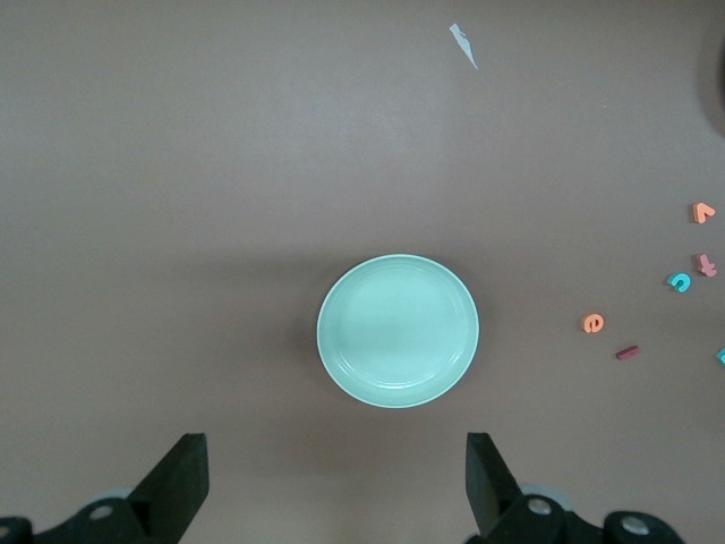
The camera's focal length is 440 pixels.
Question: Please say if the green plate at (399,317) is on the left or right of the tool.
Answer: Right.

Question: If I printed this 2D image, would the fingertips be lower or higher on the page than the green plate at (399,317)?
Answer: Lower.

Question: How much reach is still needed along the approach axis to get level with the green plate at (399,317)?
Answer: 38.6 centimeters.

